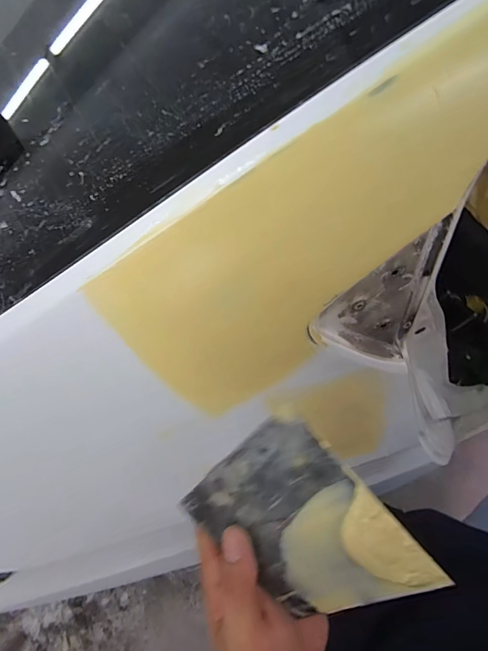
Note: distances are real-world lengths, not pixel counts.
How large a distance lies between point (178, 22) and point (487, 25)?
0.239 m

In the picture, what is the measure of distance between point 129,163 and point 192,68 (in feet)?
0.308

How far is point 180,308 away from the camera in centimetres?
34.8

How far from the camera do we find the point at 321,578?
23.0 cm

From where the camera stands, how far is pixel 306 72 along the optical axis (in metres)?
0.283

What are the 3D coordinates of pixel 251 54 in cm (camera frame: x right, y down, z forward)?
(0.6, -21.3, 29.9)

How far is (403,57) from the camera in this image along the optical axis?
0.869 feet

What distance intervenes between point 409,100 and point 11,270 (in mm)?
341

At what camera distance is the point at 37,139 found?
344 millimetres

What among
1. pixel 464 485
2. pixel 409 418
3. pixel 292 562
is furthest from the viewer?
pixel 464 485

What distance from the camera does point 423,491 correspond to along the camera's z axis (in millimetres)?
1343

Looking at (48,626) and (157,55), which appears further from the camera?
(48,626)

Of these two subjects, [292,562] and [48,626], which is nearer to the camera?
[292,562]

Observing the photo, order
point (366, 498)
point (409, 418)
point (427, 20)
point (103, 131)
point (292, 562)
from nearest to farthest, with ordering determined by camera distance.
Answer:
point (366, 498) → point (292, 562) → point (427, 20) → point (103, 131) → point (409, 418)

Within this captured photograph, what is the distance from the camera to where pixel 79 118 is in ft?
1.096

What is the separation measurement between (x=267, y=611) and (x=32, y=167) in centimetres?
38.6

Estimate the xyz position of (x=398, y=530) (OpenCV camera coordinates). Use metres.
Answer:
(0.083, 0.111, 0.205)

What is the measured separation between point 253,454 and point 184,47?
329 millimetres

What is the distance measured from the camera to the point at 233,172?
28.0cm

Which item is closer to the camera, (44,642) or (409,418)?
(409,418)

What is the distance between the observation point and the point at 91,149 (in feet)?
1.054

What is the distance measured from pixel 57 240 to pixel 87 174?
0.199ft

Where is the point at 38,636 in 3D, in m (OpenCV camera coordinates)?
(-0.642, 0.973, 1.187)
